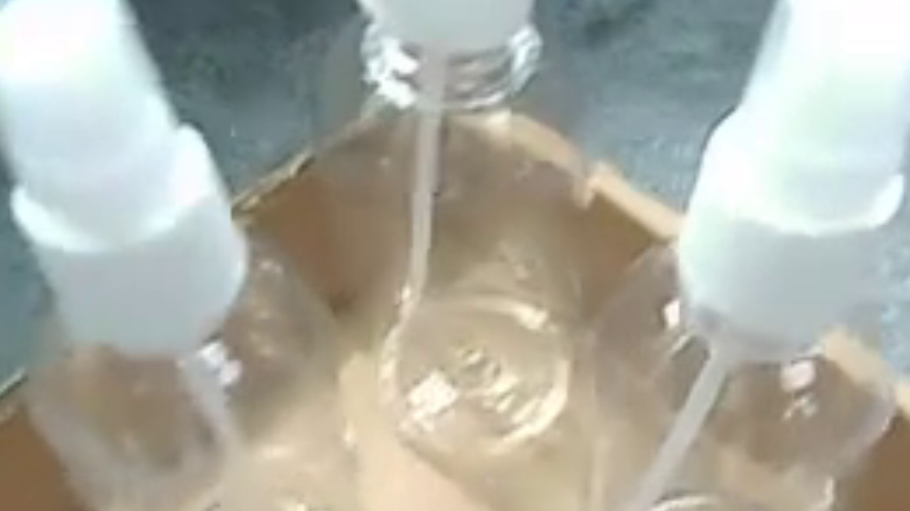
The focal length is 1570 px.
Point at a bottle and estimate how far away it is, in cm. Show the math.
Location: (187, 369)
Endpoints: (30, 391), (271, 255)
Size in pixels = sqrt((271 - 30)**2 + (391 - 255)**2) = 277 px
Actual size ~ 3.6 cm
Depth = focal length * actual size / size in pixels = 1570 * 3.6 / 277 = 20.4 cm
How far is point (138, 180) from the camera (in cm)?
17.1
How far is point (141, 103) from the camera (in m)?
0.167
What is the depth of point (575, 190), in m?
0.252
